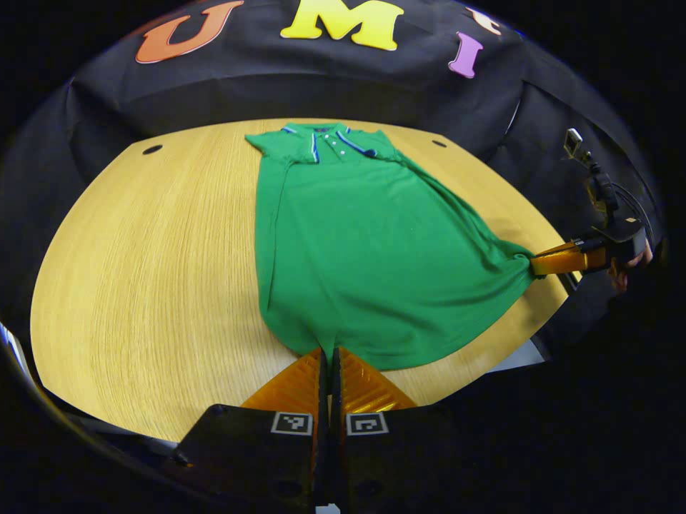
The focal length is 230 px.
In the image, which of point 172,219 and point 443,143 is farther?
point 443,143

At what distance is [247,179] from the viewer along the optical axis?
0.290 metres

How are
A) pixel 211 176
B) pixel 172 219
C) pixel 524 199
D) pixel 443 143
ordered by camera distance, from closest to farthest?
pixel 172 219 < pixel 211 176 < pixel 524 199 < pixel 443 143

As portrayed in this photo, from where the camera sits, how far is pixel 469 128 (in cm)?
66.8

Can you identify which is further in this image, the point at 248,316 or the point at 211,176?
the point at 211,176

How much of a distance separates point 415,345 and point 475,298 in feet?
0.311

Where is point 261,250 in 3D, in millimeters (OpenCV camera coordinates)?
(-78, -7, 209)

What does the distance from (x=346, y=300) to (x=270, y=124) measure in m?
0.565

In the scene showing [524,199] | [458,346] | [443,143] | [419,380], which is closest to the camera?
[419,380]

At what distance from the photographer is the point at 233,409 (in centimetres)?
6.2

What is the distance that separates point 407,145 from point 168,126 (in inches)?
26.60

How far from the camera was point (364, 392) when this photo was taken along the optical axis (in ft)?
0.295

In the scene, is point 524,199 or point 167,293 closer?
point 167,293

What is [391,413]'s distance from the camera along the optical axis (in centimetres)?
6.5

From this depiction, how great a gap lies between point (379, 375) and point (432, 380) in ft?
0.286

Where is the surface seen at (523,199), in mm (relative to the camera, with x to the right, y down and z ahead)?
(505, -184, 471)

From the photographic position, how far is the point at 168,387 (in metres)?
0.109

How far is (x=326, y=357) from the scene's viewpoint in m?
0.142

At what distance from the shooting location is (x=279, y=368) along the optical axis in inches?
5.74

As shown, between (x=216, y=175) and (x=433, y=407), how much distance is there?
381 millimetres

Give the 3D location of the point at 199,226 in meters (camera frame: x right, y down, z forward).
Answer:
(-0.161, -0.040, 0.219)

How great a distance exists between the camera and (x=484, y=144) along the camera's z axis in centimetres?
73.9

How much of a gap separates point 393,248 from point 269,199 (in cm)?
16.0
